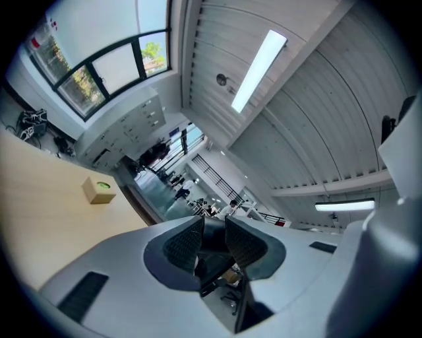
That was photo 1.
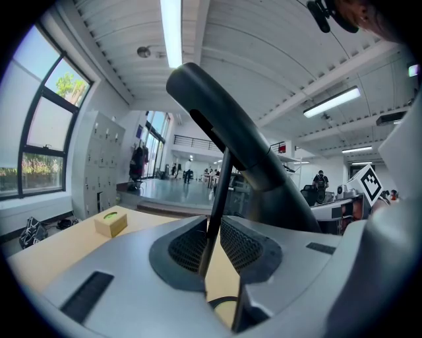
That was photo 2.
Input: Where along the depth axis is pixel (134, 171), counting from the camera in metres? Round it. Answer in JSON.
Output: {"value_m": 2.2}
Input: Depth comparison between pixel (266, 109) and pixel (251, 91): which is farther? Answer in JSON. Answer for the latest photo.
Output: {"value": "pixel (266, 109)"}
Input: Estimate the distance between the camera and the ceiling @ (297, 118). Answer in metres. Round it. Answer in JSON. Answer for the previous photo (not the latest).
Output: {"value_m": 1.1}
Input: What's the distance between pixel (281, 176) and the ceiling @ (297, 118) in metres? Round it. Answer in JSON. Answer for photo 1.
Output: {"value_m": 1.4}
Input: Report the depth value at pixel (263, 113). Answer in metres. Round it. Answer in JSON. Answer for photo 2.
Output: {"value_m": 2.3}
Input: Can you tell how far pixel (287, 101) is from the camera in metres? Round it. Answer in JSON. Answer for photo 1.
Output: {"value_m": 1.0}
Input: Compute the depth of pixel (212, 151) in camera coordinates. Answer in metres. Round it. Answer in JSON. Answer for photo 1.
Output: {"value_m": 5.3}
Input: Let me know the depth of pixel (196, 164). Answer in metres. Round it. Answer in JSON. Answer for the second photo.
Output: {"value_m": 5.0}
